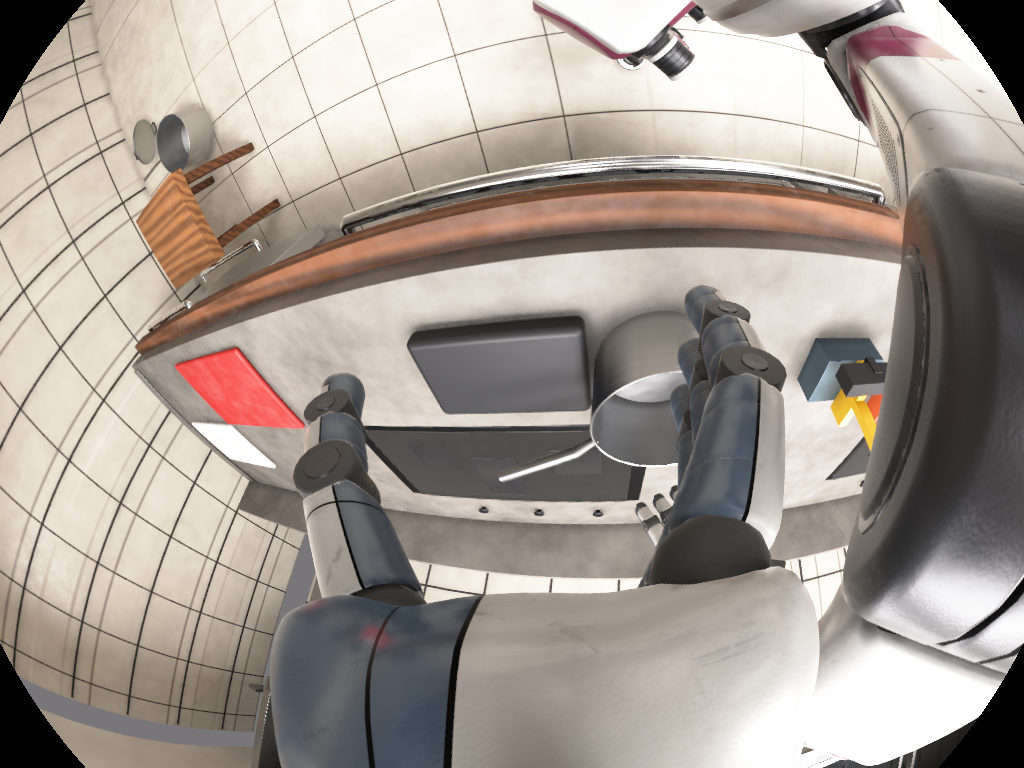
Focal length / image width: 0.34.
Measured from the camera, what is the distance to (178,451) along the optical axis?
59.75 inches

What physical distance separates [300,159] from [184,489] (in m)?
2.180

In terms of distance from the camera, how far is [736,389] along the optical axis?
2.41 inches

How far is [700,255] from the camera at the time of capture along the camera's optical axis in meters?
0.405

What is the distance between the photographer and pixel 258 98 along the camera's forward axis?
2.796ft

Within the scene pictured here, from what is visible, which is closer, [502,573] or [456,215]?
[456,215]

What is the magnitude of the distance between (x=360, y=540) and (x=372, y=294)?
0.546 metres

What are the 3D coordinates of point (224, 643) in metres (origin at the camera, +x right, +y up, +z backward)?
(-2.189, -1.975, -1.429)

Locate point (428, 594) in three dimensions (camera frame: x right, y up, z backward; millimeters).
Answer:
(-589, -1484, -2080)

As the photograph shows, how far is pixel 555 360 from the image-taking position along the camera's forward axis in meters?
0.536

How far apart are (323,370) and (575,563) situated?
1.011 m

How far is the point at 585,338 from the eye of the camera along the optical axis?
50.7cm

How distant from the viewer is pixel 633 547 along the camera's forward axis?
1084 millimetres

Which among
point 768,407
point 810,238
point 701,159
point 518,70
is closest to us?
point 768,407

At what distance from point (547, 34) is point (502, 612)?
136.8 centimetres

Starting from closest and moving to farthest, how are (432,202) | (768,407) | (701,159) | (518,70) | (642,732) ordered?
1. (642,732)
2. (768,407)
3. (701,159)
4. (432,202)
5. (518,70)

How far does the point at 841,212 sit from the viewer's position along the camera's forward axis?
13.09 inches

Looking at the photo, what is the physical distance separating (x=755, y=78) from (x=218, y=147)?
2378mm

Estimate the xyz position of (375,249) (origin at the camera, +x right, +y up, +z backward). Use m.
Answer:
(-0.242, 0.238, -0.548)

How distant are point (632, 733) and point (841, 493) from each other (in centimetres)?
161.1

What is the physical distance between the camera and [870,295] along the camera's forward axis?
0.354 metres

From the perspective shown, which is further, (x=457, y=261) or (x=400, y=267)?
(x=400, y=267)

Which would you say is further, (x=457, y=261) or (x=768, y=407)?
(x=457, y=261)
